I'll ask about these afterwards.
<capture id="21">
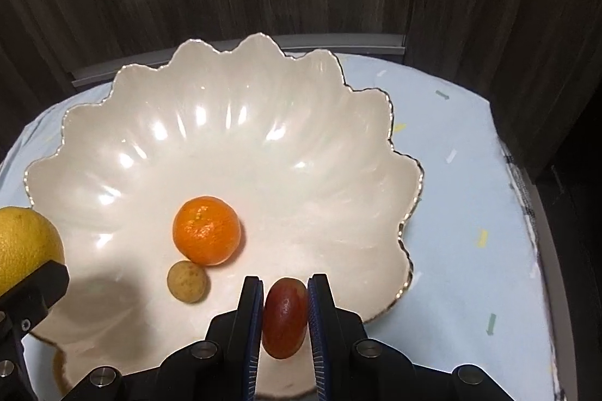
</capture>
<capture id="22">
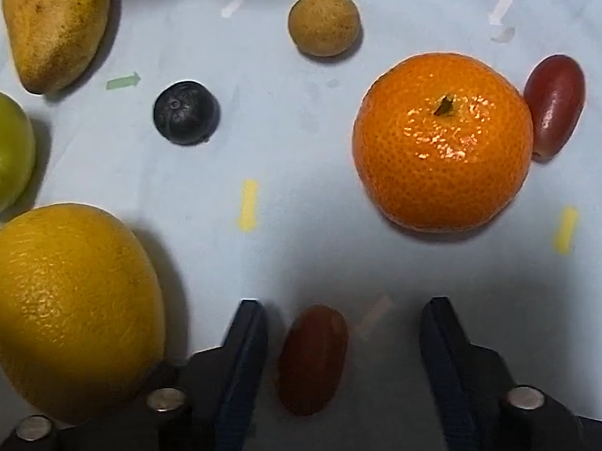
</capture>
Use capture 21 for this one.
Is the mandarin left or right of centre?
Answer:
Left
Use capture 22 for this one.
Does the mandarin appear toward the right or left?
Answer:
Right
